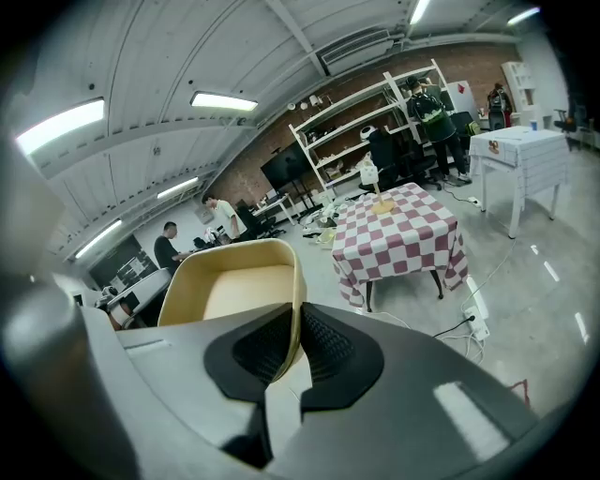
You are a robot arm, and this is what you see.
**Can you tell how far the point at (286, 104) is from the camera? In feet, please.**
8.0 feet

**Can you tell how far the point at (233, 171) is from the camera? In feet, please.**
12.9 feet

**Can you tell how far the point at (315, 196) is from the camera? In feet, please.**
11.7 feet

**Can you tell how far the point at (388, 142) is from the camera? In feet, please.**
5.4 feet

